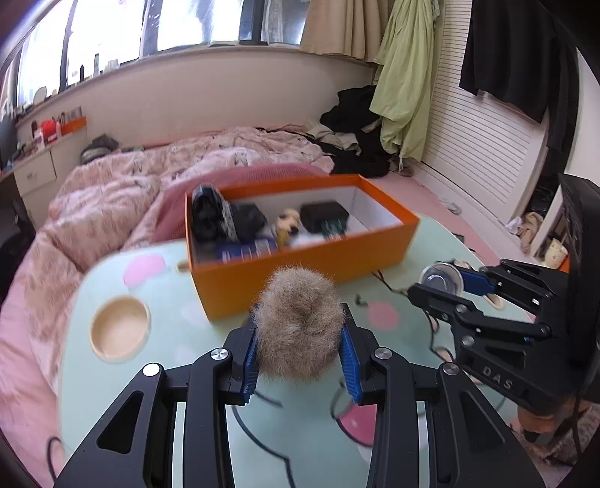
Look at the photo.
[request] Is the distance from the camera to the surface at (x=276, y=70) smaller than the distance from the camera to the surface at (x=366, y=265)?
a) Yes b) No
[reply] b
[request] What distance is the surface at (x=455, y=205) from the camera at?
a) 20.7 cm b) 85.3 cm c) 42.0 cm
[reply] b
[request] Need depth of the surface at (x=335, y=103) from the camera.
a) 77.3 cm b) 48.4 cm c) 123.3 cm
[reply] c
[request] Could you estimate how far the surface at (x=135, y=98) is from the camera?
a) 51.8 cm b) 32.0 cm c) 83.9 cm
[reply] c
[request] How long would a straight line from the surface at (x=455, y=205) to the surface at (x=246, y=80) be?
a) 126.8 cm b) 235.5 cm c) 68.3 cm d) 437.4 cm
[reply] a
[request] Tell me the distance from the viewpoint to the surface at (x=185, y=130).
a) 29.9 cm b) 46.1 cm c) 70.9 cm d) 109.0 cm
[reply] d
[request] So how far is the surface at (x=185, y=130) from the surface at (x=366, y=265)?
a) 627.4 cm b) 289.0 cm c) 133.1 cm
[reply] c
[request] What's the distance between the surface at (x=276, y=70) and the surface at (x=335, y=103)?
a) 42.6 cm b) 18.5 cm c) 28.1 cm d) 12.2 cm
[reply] a
